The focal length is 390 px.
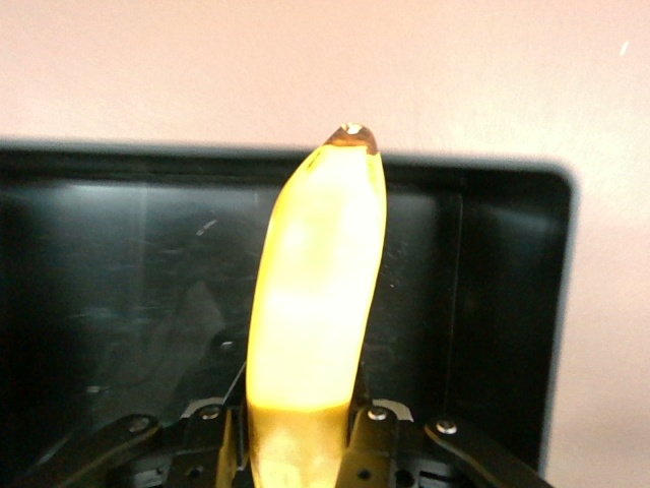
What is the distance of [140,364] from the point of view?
0.259 m

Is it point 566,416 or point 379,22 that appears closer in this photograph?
point 379,22

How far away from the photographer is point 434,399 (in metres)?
0.268

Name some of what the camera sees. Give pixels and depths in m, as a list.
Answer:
- box floor (122, 285): 0.252 m
- banana (315, 305): 0.109 m

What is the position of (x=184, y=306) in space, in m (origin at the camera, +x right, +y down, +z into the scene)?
(-0.093, 0.038, 0.255)

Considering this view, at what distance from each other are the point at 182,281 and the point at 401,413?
16.8cm

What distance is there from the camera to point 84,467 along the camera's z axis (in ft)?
0.305

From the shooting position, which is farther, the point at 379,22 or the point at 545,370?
the point at 379,22

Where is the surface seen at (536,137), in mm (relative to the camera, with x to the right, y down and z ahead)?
(133, -70, 248)

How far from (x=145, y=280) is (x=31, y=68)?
0.467 feet

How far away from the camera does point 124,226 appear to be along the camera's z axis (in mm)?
248

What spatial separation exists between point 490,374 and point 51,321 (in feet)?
0.903

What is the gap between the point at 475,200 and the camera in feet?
0.778

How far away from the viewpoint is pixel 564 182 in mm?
168

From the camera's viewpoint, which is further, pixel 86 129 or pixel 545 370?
pixel 86 129

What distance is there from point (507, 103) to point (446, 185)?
0.066 metres

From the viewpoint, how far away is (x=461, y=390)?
0.823ft

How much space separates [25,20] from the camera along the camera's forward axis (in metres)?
0.230
